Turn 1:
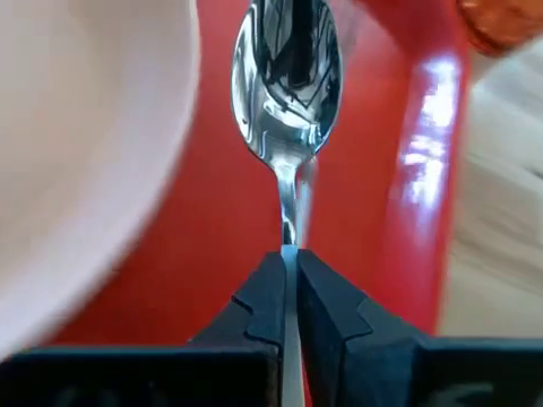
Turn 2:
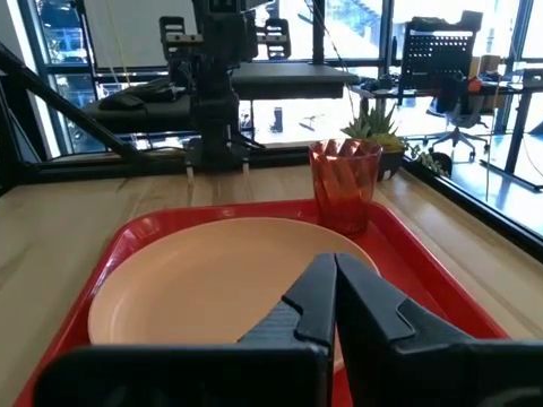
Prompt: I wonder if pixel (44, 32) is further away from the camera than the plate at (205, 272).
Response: yes

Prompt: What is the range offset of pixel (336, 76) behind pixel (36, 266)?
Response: roughly 626 millimeters

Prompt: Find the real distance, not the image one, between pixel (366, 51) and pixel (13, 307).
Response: roughly 3548 millimeters

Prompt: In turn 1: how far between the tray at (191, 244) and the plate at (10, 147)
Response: roughly 76 millimeters

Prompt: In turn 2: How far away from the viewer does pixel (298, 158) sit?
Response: roughly 767 millimeters

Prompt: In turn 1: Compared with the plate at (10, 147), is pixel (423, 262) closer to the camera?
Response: no

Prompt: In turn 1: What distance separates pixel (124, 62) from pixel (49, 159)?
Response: roughly 49 millimeters

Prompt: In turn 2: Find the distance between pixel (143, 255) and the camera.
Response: roughly 386 millimeters

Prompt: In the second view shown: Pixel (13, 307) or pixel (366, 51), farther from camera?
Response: pixel (366, 51)

